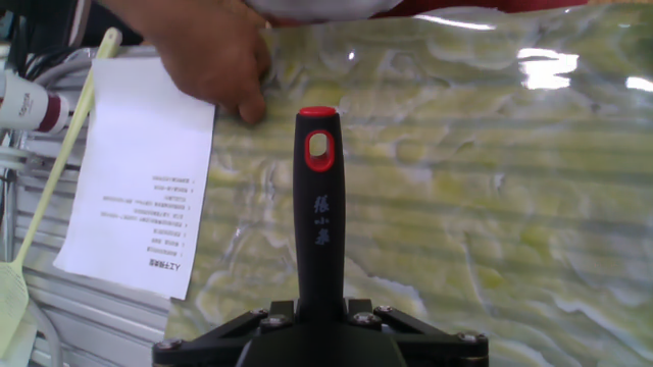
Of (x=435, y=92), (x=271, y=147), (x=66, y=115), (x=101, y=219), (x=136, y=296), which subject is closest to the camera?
(x=435, y=92)

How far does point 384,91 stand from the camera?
1.509 feet

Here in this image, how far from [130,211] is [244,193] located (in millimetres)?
181

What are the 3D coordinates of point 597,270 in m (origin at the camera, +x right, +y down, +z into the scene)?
(0.205, 0.070, 0.355)

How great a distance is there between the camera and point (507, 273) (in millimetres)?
383

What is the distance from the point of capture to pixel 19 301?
2.152 ft

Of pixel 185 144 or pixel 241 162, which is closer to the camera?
pixel 241 162

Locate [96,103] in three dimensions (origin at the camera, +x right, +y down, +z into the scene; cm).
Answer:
(-33.1, -10.8, 65.9)

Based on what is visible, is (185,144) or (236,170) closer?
(236,170)

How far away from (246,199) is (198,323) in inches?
5.91

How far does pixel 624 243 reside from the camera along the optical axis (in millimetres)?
350

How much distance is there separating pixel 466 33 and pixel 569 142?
0.14 metres

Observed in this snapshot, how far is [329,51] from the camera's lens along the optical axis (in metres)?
0.49

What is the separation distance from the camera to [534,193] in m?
0.38

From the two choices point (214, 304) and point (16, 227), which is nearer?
point (214, 304)

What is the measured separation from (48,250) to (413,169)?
0.54m

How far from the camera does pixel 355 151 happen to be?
0.46m

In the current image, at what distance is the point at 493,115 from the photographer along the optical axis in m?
0.41

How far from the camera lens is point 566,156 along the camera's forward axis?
0.38 meters

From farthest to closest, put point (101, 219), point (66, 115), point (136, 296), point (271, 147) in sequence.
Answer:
1. point (66, 115)
2. point (101, 219)
3. point (136, 296)
4. point (271, 147)

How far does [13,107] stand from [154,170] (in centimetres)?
22.3

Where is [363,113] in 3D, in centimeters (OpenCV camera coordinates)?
(3.5, -6.7, 46.6)

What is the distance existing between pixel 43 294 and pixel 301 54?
49.9 cm
